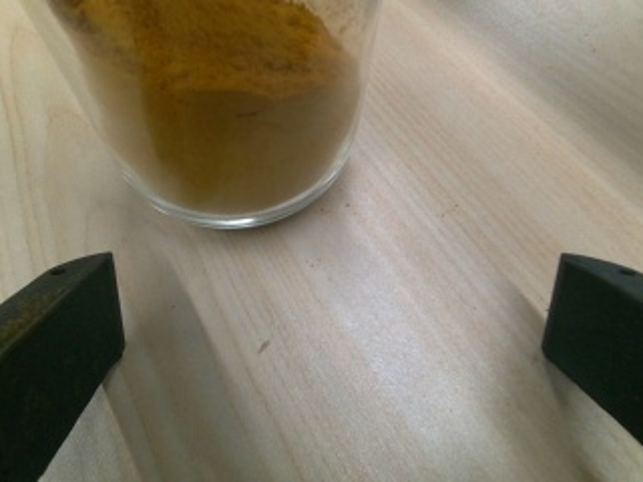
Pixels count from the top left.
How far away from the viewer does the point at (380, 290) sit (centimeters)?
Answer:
13.3 cm.
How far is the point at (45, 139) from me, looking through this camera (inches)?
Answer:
6.1 in.
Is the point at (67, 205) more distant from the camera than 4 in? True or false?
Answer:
True.
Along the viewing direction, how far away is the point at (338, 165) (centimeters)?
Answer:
14.1 cm.
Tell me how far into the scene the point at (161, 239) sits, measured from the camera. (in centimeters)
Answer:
13.8 cm.
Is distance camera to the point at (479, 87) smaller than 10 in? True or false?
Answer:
True.
